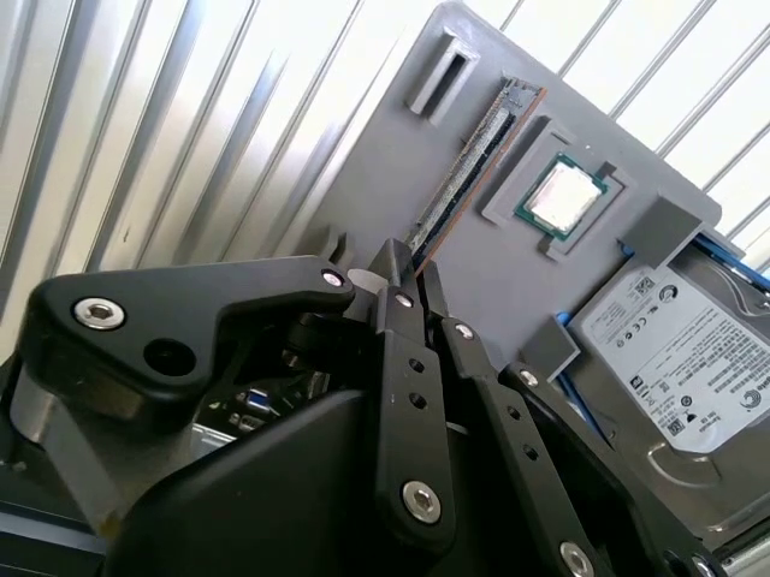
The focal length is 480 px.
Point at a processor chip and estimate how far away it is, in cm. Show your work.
Position in the image: (562, 195)
Edge pixels: (540, 227), (583, 169)
Apparent size = √((583 - 540)² + (227 - 169)²) = 72 px
True size ≈ 3.6 cm
Distance from the camera = focal length · true size / apparent size = 480 · 3.6 / 72 = 24.0 cm
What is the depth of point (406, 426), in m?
0.07
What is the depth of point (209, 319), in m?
0.08
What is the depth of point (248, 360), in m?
0.10
